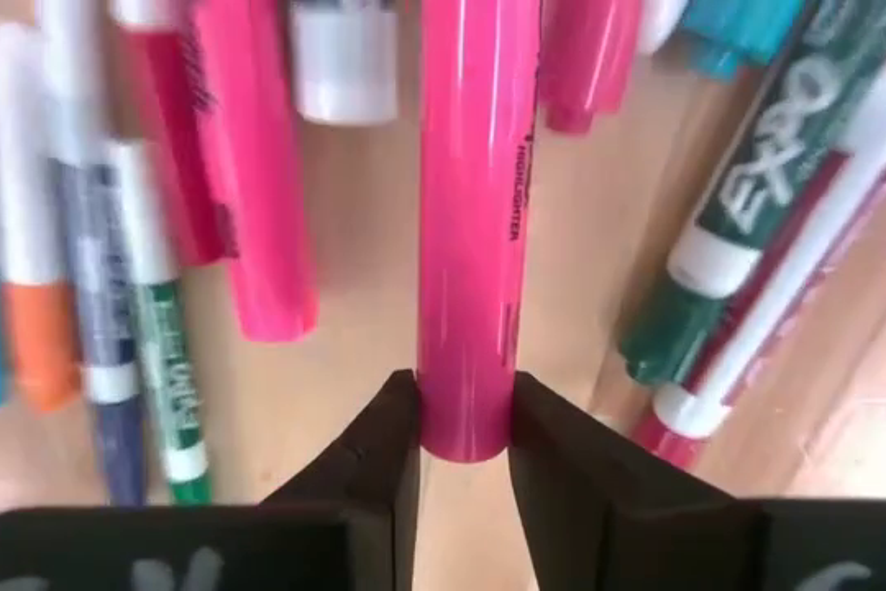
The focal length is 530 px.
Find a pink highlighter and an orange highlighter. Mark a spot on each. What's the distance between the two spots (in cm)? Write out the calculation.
Pink highlighter: pixel (479, 32), depth ≈ 7.3 cm
Orange highlighter: pixel (35, 288), depth ≈ 11.4 cm
Offset in the image plane ≈ 9.7 cm
Depth offset = 11.4 − 7.3 = 4.1 cm
Distance = √(offset in the image plane² + depth offset²) = √(9.7² + 4.1²) = 10.5 cm
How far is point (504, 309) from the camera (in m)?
0.09
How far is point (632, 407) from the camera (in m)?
0.16
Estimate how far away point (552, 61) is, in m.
0.10
